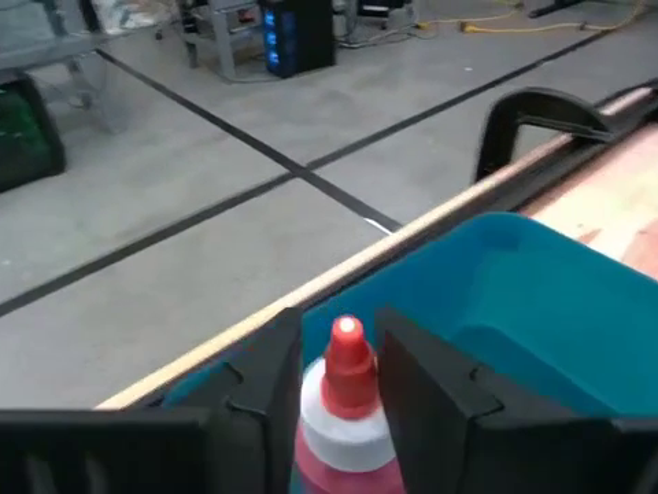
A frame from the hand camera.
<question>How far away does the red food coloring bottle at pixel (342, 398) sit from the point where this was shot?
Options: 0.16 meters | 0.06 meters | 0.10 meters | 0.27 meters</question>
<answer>0.10 meters</answer>
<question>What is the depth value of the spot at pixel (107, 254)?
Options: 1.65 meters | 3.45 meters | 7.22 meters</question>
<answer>1.65 meters</answer>
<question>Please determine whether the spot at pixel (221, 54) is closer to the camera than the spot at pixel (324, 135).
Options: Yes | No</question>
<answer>No</answer>
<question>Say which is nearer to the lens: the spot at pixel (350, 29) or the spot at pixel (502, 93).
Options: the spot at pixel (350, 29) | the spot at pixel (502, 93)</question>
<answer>the spot at pixel (502, 93)</answer>
